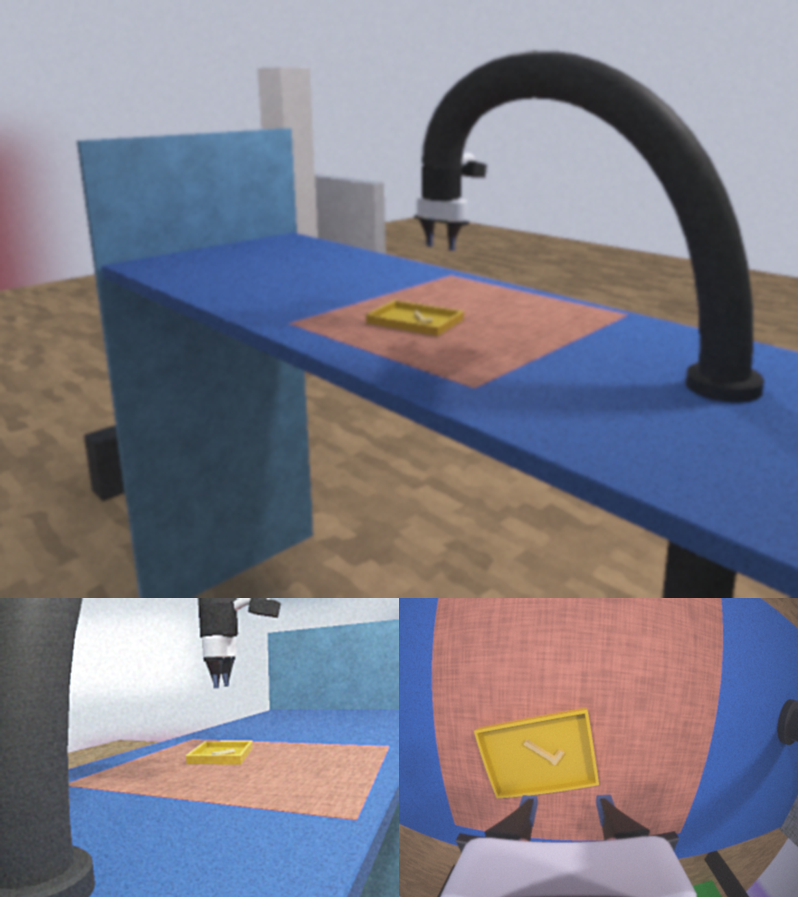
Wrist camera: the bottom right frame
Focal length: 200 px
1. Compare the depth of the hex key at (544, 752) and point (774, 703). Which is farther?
point (774, 703)
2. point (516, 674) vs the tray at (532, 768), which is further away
the tray at (532, 768)
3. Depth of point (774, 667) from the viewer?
about 24.7cm
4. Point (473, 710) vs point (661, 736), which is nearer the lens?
point (473, 710)
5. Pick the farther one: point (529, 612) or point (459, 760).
point (459, 760)
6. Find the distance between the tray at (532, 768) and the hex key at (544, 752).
about 3.0cm
